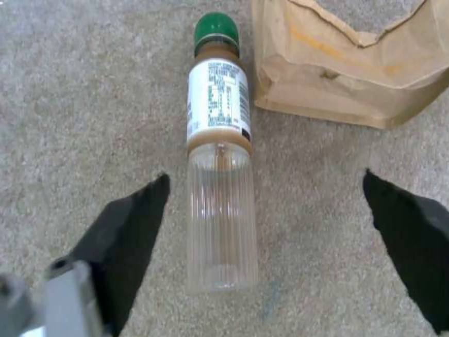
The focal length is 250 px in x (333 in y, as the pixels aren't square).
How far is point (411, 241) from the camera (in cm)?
9.7
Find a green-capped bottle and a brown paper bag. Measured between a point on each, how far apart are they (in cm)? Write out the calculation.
Green-capped bottle: pixel (220, 170), depth ≈ 18.5 cm
Brown paper bag: pixel (355, 67), depth ≈ 19.1 cm
Gap across the image ≈ 11.9 cm
Depth gap = 19.1 - 18.5 = 0.6 cm
Straight-line distance = √(gap across the image² + depth gap²) = √(11.9² + 0.6²) = 11.9 cm
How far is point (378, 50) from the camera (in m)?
0.197
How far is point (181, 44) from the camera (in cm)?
25.1
